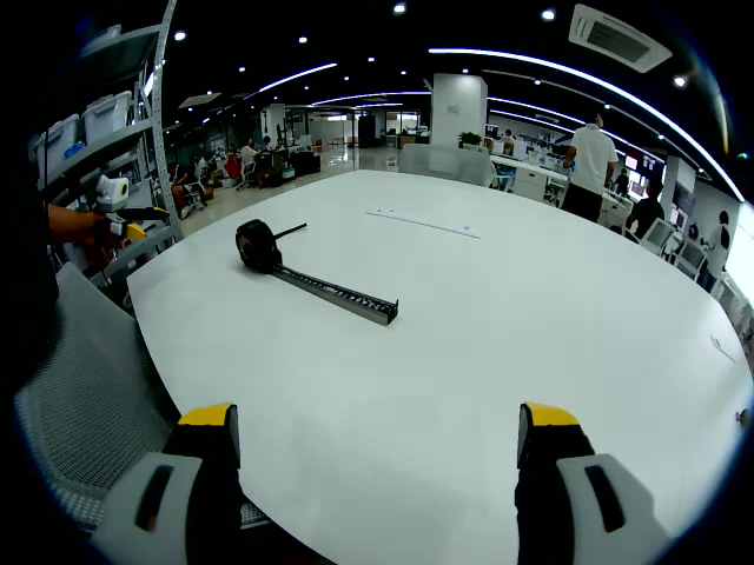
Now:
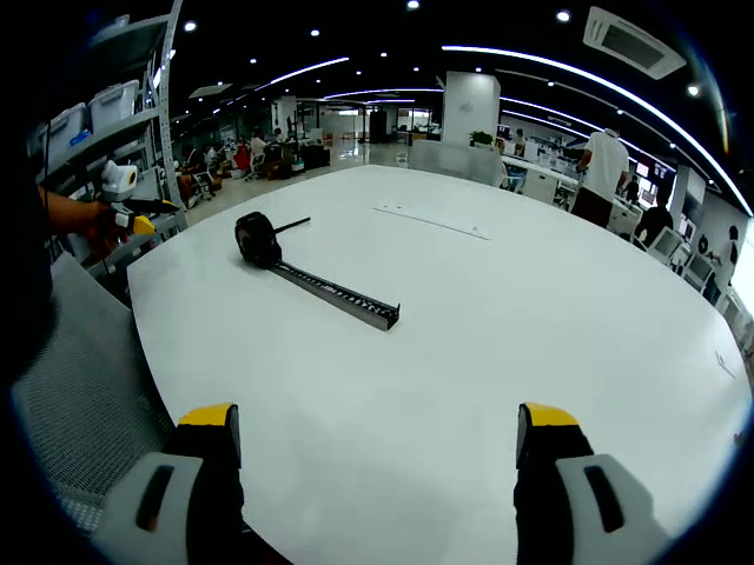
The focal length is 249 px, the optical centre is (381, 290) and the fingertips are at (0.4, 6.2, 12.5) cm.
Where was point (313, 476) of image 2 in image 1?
[316, 477]
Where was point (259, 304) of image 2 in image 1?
[263, 306]
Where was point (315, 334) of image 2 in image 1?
[318, 332]
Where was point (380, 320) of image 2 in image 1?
[380, 315]
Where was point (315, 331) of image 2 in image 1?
[318, 328]
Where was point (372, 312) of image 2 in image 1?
[372, 309]
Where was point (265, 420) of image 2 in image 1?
[268, 421]
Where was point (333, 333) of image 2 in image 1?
[336, 330]
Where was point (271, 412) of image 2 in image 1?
[273, 413]
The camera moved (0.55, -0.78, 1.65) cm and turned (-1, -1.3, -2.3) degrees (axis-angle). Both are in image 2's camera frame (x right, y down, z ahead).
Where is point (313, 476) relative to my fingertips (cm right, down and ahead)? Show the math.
Match in image 1: (316, 477)
Lens distortion: too large to triangulate
Depth by eye ≈ 15.2 cm
Right of the camera ≈ -5.3 cm
Down from the camera ≈ 14.7 cm
Offset = (right, down, depth) - fingertips = (-5.3, 14.7, 15.2) - (0.4, 6.2, 12.5) = (-5.7, 8.5, 2.7) cm
Between the fingers? no
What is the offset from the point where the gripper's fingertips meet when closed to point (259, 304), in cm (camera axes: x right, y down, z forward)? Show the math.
Match in image 1: (263, 306)
Lens distortion: small
Without the rotation = (263, 306) rotated by (1, 1.3, 2.3) degrees = (269, 297)
Shift in x = 269 - 259 = 10 px
Pixels from centre = 269 - 381 = -112 px
Depth = (focal length * move right - pixels from centre * move ahead) / shift = (249 * 0.55 - (-112) * 1.65) / 10 = (136.95 - (-184.8)) / 10 = 321.75 / 10 = 32.2 cm
Right of the camera ≈ -17.1 cm
Down from the camera ≈ 1.9 cm
Offset = (right, down, depth) - fingertips = (-17.1, 1.9, 32.2) - (0.4, 6.2, 12.5) = (-17.5, -4.3, 19.7) cm
Between the fingers? no
